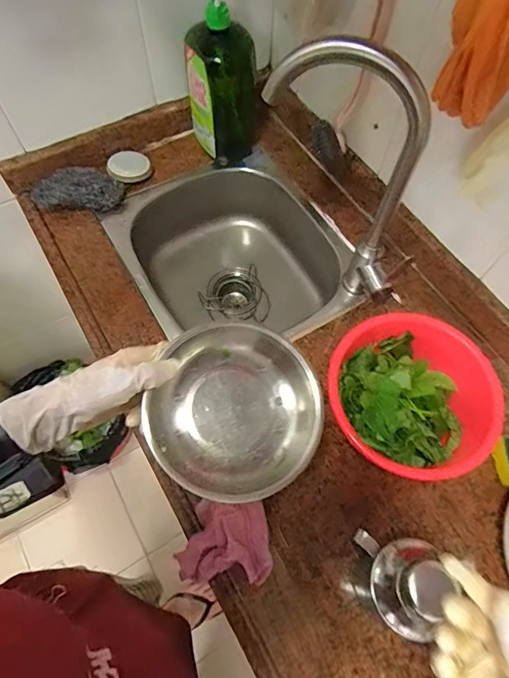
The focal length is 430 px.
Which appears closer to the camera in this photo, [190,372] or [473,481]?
[190,372]

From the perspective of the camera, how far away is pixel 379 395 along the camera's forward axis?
0.54 m

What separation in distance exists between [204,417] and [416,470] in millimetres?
267

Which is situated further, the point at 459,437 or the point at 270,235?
the point at 270,235

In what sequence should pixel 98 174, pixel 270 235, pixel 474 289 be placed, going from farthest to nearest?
pixel 270 235 > pixel 98 174 > pixel 474 289

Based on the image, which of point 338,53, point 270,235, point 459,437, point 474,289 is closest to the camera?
point 338,53

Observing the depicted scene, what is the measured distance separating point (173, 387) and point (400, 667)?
1.349 ft

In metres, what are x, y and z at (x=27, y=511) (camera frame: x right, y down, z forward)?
(-0.632, 0.481, 1.212)

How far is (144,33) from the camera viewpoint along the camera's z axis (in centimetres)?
89.6

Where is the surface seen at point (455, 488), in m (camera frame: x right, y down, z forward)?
(0.273, 0.203, 0.590)

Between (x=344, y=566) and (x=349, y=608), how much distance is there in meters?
0.04

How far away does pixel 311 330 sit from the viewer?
702 mm

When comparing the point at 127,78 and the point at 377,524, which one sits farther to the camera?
the point at 127,78

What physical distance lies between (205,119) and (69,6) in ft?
0.94

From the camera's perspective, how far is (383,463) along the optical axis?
544mm

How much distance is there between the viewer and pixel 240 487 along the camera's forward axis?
44.2 cm

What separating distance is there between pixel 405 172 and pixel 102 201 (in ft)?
1.73

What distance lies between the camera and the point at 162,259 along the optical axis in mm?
920

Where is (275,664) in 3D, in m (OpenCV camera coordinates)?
(0.024, 0.370, 0.493)

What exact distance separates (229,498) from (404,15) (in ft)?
2.11

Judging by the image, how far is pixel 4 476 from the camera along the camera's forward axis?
393 mm

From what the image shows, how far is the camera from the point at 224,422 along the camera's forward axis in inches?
18.76

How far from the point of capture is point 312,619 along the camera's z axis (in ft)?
1.69
